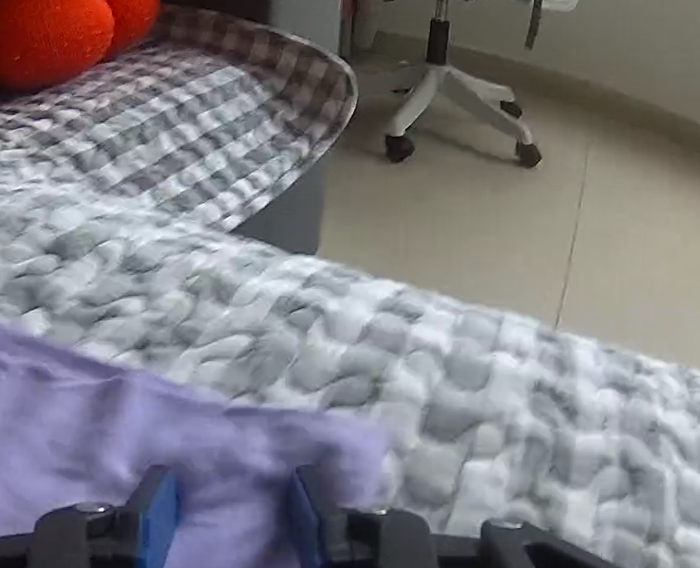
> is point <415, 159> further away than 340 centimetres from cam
no
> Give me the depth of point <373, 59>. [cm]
approx. 193.3 centimetres
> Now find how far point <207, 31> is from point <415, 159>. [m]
approx. 0.816 metres
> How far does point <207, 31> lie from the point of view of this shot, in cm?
approx. 60.7 centimetres
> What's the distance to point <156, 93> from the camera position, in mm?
approx. 490 millimetres
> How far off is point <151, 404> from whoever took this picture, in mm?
approx. 174 millimetres
